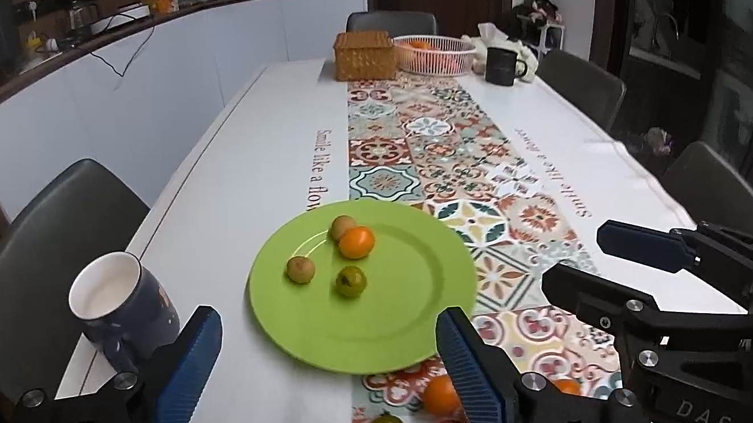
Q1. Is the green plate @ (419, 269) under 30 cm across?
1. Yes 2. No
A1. 1

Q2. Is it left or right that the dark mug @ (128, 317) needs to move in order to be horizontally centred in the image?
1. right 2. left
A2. 1

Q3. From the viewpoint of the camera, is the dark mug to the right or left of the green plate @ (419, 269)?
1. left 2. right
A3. 1

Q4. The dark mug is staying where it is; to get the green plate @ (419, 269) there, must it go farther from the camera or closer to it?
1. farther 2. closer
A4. 2

